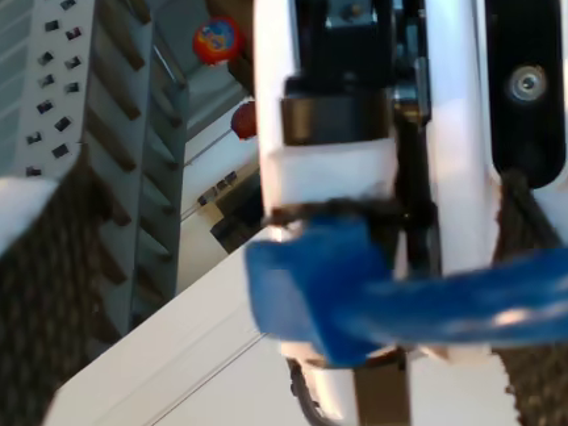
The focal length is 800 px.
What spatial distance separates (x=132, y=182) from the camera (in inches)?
147.96

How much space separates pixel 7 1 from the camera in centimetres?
363.0

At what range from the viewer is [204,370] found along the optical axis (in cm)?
148.7

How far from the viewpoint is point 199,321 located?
1.533m

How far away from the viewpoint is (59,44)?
3.443 m

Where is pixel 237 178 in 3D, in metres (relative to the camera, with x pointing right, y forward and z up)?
(-0.254, 4.360, 0.190)

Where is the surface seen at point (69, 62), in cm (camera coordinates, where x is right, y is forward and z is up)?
(-89.8, 339.5, 63.1)

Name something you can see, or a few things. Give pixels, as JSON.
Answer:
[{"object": "cable", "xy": [473, 300]}]

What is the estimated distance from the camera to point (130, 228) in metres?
3.662

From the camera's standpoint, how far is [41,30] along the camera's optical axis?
349.1 centimetres

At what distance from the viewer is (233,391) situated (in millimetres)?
1448
